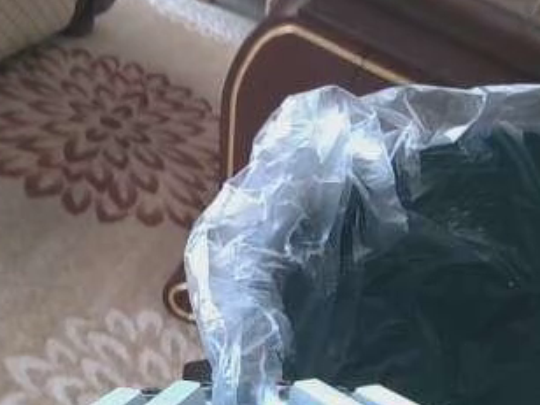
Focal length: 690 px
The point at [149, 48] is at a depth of 156.0 centimeters.
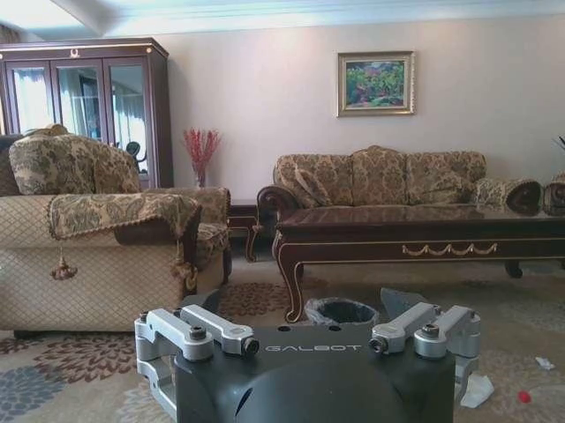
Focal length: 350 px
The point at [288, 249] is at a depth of 171.0 centimeters.
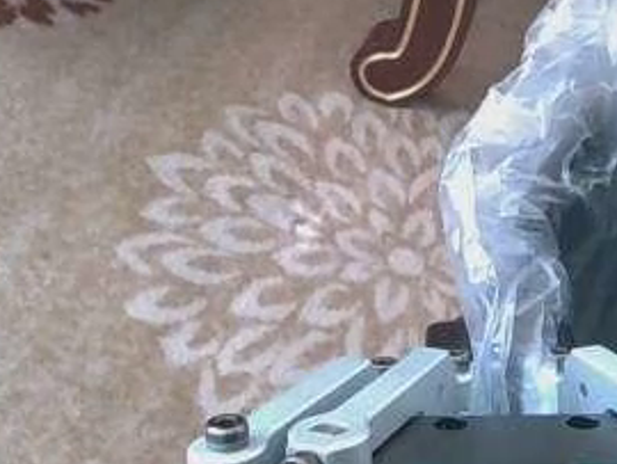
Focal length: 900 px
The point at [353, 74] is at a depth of 90.2 centimeters.
